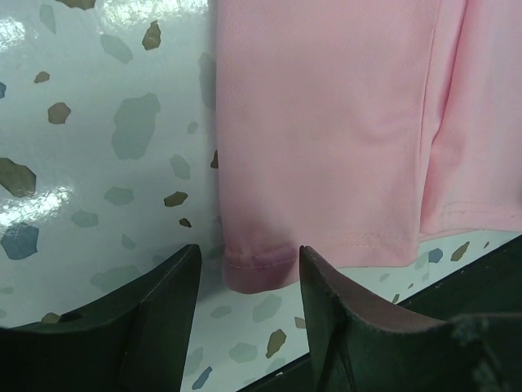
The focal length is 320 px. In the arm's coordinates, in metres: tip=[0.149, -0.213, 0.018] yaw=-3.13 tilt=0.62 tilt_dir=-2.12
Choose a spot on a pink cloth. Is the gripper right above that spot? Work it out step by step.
Pink cloth: at (370, 113)
Spot straight below the gripper: (245, 246)
Offset right in the image ≈ 0.071 m
Offset up in the image ≈ 0.059 m
Image right, in the arm's axes = (cos(yaw), sin(yaw)) = (cos(-3.13), sin(-3.13)) = (-1.000, -0.012)
Image up, in the arm's axes = (-sin(yaw), cos(yaw)) = (0.012, -1.000)
Move = offset right × image right + offset up × image up = 0.071 × (-1.000, -0.012) + 0.059 × (0.012, -1.000) = (-0.070, -0.060) m
New position = tip + move = (0.149, -0.213) + (-0.070, -0.060) = (0.079, -0.273) m
Distance to move = √((-0.070)² + (-0.060)²) = 0.092 m
Lined up (within 0.02 m)? 0.092 ≥ 0.02, so no
